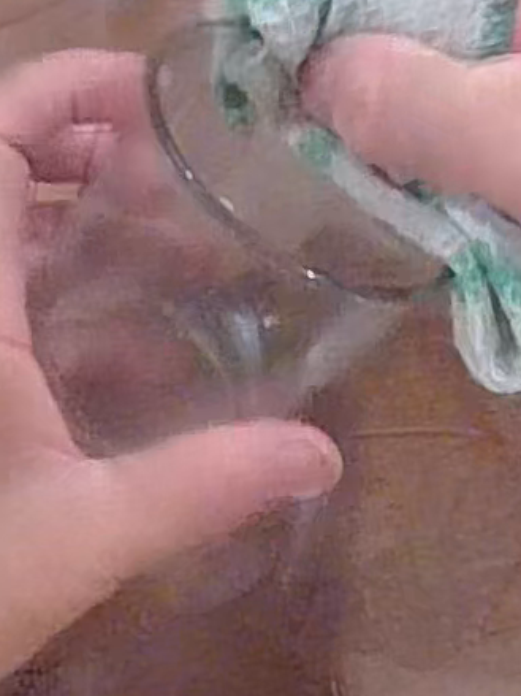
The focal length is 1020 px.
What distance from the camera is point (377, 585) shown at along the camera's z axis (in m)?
0.259

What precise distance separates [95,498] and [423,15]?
11.1 centimetres

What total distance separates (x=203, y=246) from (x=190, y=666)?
0.103m

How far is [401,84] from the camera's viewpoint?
18.4cm

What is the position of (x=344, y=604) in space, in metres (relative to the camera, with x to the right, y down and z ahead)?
(0.020, 0.063, 0.257)

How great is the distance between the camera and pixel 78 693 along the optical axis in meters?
0.247

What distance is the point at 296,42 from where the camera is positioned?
199 millimetres

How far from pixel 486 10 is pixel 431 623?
14.8 centimetres

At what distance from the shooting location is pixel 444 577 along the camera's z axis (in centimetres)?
26.3

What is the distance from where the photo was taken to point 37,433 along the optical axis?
0.191m

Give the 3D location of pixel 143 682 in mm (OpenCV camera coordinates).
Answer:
(-29, 81, 251)

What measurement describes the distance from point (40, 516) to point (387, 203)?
0.292 ft

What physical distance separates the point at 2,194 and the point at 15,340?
28 mm

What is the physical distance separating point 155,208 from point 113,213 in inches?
0.43

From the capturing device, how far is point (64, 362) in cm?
24.8

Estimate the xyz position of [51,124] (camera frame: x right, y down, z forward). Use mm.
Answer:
(-40, -43, 191)

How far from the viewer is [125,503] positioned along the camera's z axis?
19.4 cm

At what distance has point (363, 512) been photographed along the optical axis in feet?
0.861
